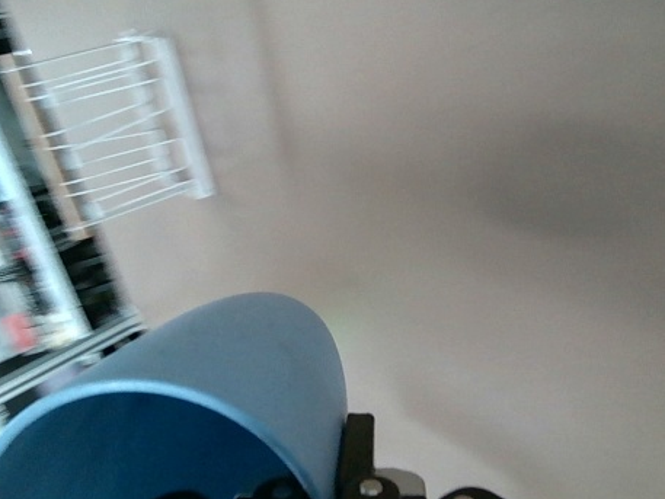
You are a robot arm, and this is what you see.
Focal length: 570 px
### Please tell me the depth of the point at x=173, y=480 as seen from the camera. Reply in plain English.
The point at x=173, y=480 is at a depth of 0.18 m.

### What is the direct line distance between the point at x=588, y=166 and the point at x=603, y=477? Reply in plain English.
The segment joining the point at x=588, y=166 and the point at x=603, y=477 has a length of 0.27 m.

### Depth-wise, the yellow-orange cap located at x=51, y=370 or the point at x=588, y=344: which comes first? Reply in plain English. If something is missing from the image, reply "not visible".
not visible

### closer one? the point at x=510, y=160 / the cup located at x=184, y=434
Reply in plain English. If something is missing from the image, reply "not visible".
Of the cup located at x=184, y=434 and the point at x=510, y=160, the one nearer the lens is the cup located at x=184, y=434.

